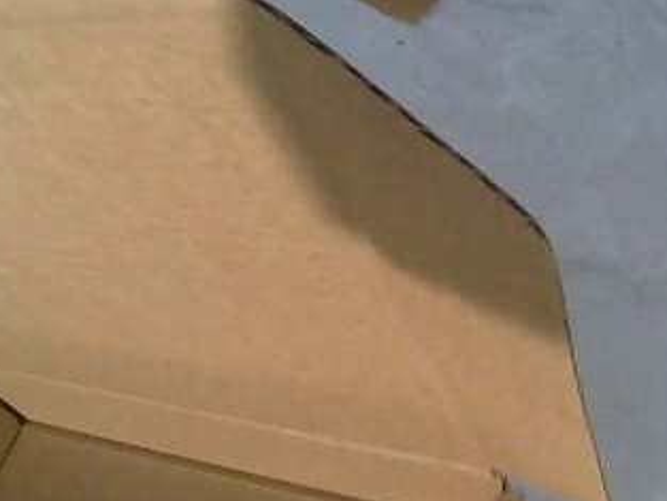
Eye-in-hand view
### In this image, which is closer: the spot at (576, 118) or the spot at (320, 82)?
spot at (320, 82)

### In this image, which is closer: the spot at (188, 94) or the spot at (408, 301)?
spot at (188, 94)

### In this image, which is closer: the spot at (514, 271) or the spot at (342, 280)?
spot at (514, 271)

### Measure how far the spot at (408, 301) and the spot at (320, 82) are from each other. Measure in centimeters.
4.6

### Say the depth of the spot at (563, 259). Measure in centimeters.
30.7

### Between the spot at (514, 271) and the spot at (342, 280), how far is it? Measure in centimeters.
3.5

